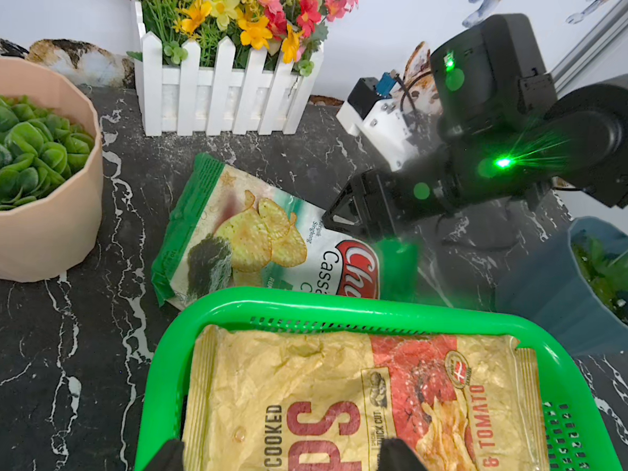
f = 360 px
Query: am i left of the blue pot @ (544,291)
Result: yes
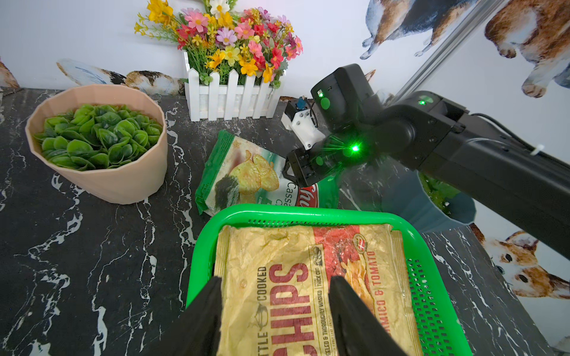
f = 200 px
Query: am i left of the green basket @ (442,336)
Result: yes
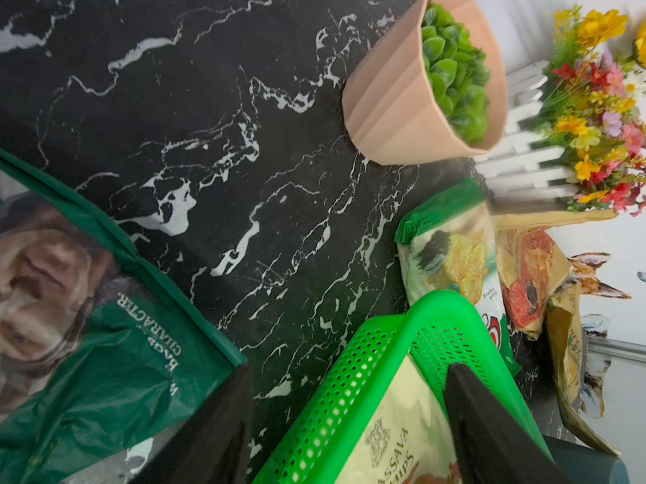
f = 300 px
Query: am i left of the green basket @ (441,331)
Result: yes
